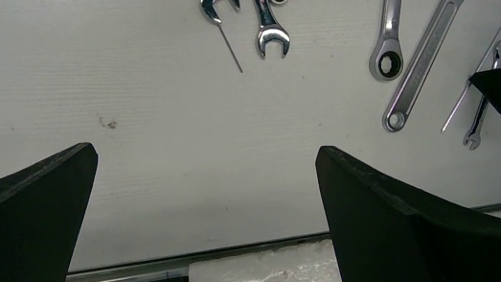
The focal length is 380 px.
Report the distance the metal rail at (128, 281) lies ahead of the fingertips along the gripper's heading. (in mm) 20 millimetres or so.
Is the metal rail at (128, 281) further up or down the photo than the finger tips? In the photo, the metal rail at (128, 281) appears further down.
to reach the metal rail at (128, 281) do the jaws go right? no
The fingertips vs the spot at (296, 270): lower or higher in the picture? In the picture, the fingertips appear higher than the spot at (296, 270).
